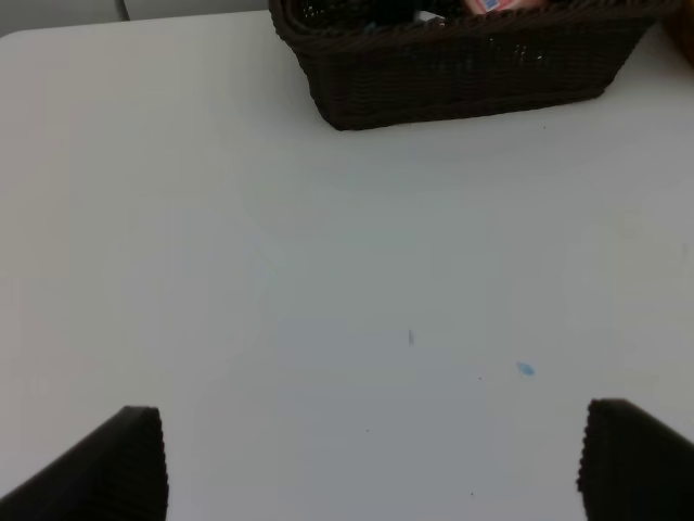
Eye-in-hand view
> On the wrist camera, does the arm need to shift up or down to be pointed dead at the dark basket at [466, 76]? Tell me briefly.
Direction: up.
> How much more must the gripper move forward for its fingers to be level with the dark basket at [466, 76]? Answer in inches. No need to be exact. Tell me briefly.
Around 17 in forward.
> Is the target, the dark basket at [466, 76], left or right of where the fingers are? Tell me briefly.
I'd say right.
